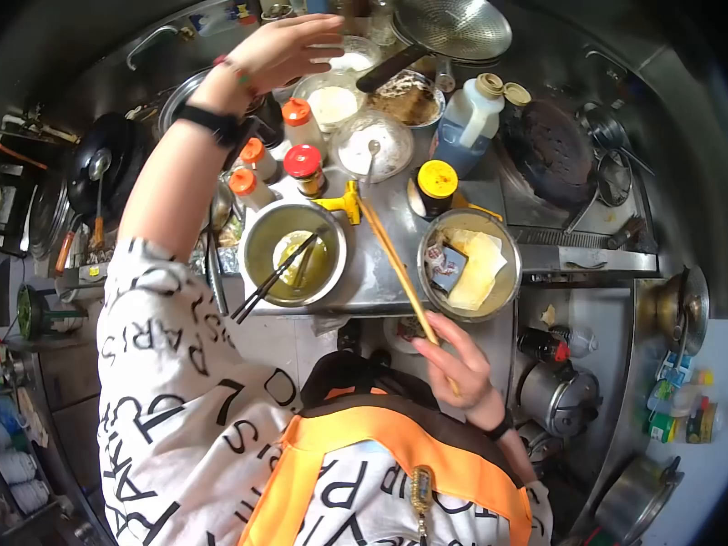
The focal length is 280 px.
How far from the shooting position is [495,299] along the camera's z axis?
0.531m

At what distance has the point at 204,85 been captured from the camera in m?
0.184

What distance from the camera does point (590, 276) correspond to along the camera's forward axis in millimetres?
851

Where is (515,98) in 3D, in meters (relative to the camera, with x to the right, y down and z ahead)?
(0.267, -0.303, 0.362)

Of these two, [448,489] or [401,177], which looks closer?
[448,489]

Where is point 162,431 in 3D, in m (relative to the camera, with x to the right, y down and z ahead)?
(-0.114, 0.090, 0.109)

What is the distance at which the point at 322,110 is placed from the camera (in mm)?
584

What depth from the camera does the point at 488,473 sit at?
0.187 m

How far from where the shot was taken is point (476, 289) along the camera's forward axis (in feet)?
1.855

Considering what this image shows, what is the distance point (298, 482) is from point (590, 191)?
1013mm

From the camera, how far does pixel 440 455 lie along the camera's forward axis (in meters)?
0.204

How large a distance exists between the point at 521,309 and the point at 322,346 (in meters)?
1.074

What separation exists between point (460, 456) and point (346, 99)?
0.720m

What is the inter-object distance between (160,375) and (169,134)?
20.9cm

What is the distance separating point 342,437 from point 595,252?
905mm

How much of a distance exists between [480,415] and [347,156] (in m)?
0.536

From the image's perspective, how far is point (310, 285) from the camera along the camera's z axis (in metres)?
0.561

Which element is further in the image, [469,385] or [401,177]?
[401,177]

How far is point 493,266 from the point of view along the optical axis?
568mm

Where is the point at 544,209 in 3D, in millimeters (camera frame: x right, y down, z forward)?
(556, -198, 714)

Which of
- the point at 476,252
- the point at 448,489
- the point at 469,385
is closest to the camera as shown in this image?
the point at 448,489

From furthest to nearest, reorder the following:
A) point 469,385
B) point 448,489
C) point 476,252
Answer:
point 476,252 > point 469,385 > point 448,489
